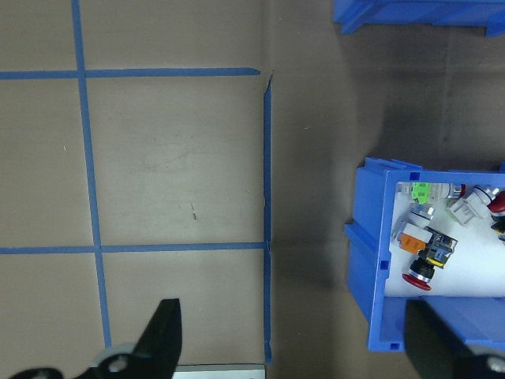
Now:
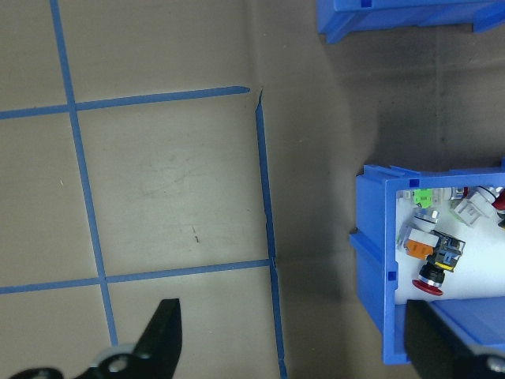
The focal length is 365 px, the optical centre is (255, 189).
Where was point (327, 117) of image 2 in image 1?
[334, 106]
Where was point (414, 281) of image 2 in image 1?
[404, 275]
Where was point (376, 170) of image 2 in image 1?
[378, 163]
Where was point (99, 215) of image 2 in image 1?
[100, 184]
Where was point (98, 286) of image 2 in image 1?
[92, 254]
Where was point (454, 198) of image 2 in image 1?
[451, 197]
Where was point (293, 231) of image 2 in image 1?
[290, 217]
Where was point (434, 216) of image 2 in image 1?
[429, 213]
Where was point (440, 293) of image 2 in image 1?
[428, 288]
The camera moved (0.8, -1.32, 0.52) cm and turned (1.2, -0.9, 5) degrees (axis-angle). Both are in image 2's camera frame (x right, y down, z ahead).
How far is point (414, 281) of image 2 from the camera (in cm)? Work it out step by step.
Same point in image 1: (404, 275)
Lens distortion: small
Corrected for the turn = (404, 275) rotated by (-1.2, 0.9, -5) degrees = (419, 270)
Disparity in y = 270 - 281 = -11 px
Pixels from centre = 270 - 189 = 81 px
Depth = (focal length * move down - pixels from centre * move ahead) / disparity = (365 * (-1.32) - 81 * 0.52) / (-11) = (-481.8 - 42.12) / (-11) = -523.92 / (-11) = 47.6 cm
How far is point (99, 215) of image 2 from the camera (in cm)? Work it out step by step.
Same point in image 1: (100, 184)
Lens distortion: small
Corrected for the turn = (100, 184) rotated by (-1.2, 0.9, -5) degrees = (107, 205)
Disparity in y = 205 - 215 = -10 px
Pixels from centre = 205 - 189 = 16 px
Depth = (focal length * move down - pixels from centre * move ahead) / disparity = (365 * (-1.32) - 16 * 0.52) / (-10) = (-481.8 - 8.32) / (-10) = -490.12 / (-10) = 49.0 cm
